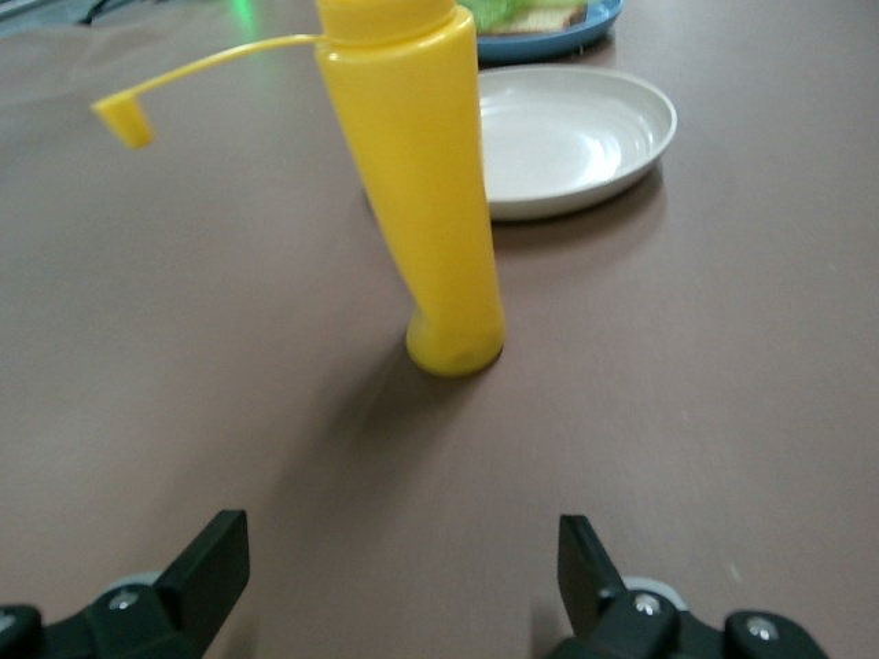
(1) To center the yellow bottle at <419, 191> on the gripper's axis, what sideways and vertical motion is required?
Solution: right 0.4 cm, up 10.3 cm
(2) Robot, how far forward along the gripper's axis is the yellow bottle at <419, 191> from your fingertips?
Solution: about 1.7 cm
